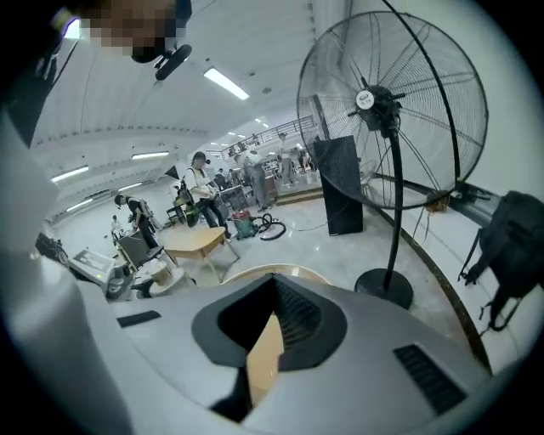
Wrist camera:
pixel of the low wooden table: (196, 240)
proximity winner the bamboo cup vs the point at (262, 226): not found
